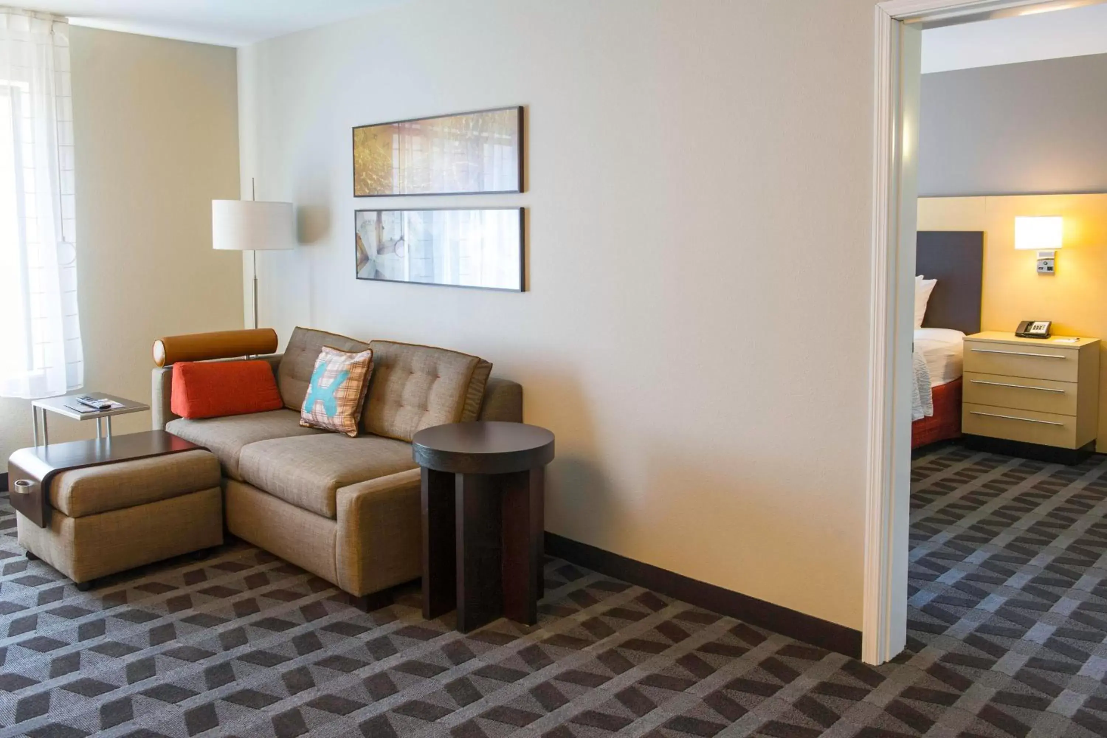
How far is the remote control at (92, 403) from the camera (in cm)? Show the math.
Opposite edges: (75, 399), (112, 406)
Real size across the view ≈ 17.2 cm
Size in pixels = √((112 − 75)² + (406 − 399)²) = 38 px
Focal length ≈ 950 px
Distance = focal length × real size ÷ size in pixels = 950 × 17.2 ÷ 38 = 430.0 cm
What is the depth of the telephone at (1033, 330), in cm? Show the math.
Opposite edges: (1015, 330), (1050, 331)
Real size across the view ≈ 22.0 cm
Size in pixels = √((1050 − 1015)² + (331 − 330)²) = 35 px
Distance = focal length × real size ÷ size in pixels = 950 × 22.0 ÷ 35 = 597.1 cm
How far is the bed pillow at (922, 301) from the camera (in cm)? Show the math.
Opposite edges: (932, 279), (914, 329)
Real size across the view ≈ 36.4 cm
Size in pixels = √((932 − 914)² + (329 − 279)²) = 53 px
Distance = focal length × real size ÷ size in pixels = 950 × 36.4 ÷ 53 = 652.5 cm
